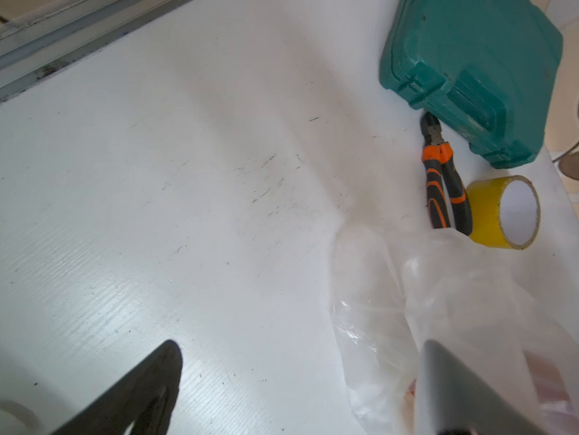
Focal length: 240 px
Estimate the camera's range to point (382, 88).
It's 29.1 centimeters away.

How long would a straight line from point (382, 88) to point (353, 189) be?
Around 12.6 centimeters, point to point.

Quick one: point (74, 165) nearer the lens than point (413, 58)? Answer yes or no.
Yes.

